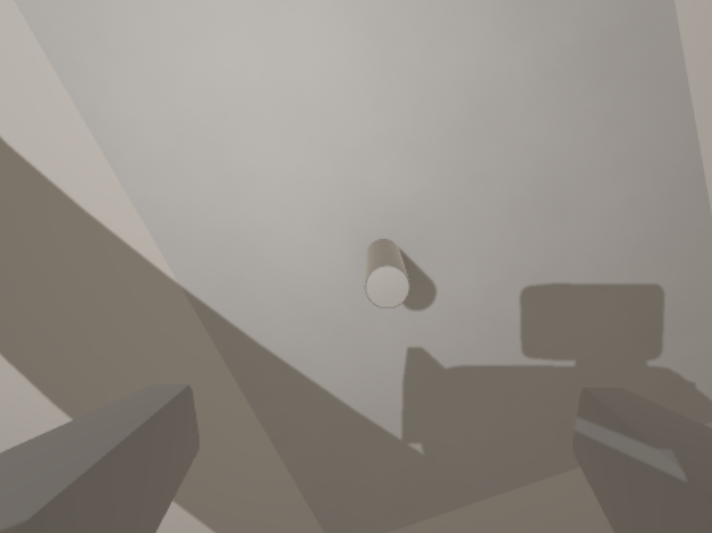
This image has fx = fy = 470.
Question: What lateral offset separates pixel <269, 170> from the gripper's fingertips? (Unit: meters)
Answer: left: 0.078 meters

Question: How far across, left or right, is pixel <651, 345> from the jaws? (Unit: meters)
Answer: right: 0.205 meters

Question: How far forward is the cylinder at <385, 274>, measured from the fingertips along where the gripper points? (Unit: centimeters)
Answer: 16.3 centimeters

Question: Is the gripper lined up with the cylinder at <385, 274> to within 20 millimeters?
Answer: yes

